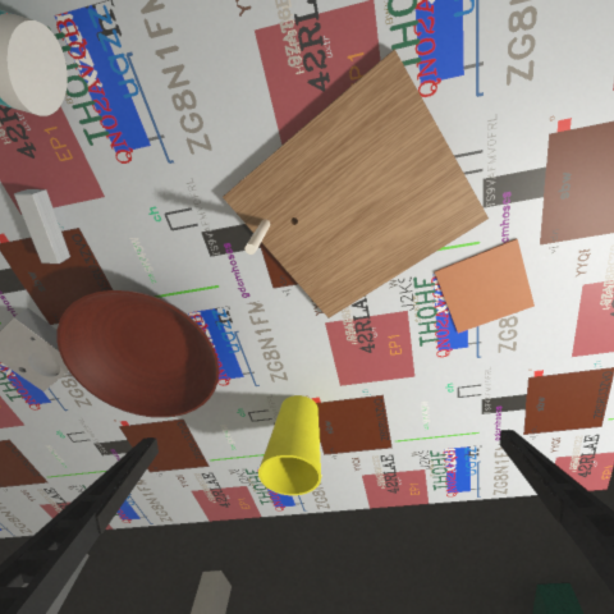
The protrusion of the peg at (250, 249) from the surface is 6.5 cm.
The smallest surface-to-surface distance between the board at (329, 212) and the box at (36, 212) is 17.0 cm.
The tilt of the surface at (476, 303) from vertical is 90°.
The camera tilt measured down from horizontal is 59°.
